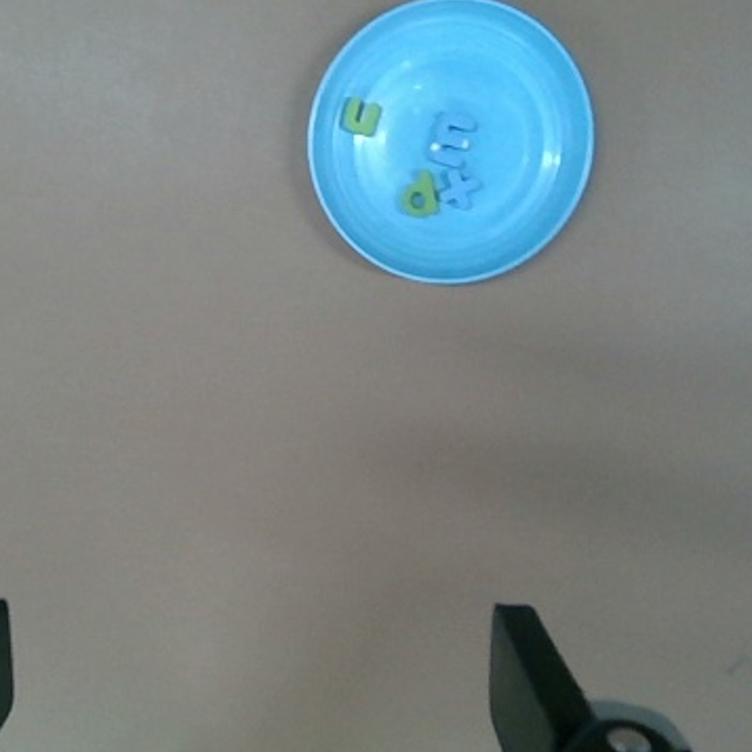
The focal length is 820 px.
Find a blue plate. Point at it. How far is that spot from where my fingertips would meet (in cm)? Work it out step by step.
Where the fingertips would meet: at (250, 650), depth ≈ 16.4 cm
Blue plate: at (451, 123), depth ≈ 59.2 cm
Forward = object depth - fingertip depth = 59.2 - 16.4 = 42.8 cm
Right of the fingertips ≈ 11.9 cm
Down from the fingertips ≈ -22.1 cm
Distance = √(forward² + right² + down²) = √(42.8² + 11.9² + (-22.1)²) = 49.6 cm
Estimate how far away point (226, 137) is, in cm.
61.2
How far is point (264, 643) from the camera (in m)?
0.684
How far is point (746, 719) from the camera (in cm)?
66.6
